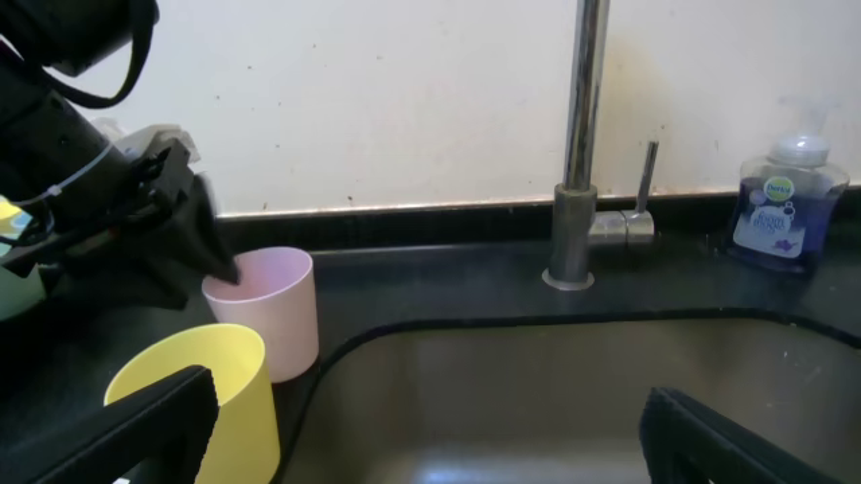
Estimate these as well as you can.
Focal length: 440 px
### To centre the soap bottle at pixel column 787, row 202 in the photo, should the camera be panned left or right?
right

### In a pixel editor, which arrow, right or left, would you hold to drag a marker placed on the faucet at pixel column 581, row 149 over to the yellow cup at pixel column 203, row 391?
left

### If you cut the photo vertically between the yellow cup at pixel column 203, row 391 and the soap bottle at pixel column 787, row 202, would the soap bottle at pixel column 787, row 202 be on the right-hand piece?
yes

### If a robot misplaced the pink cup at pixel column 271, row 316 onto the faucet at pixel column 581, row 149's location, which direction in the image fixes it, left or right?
left

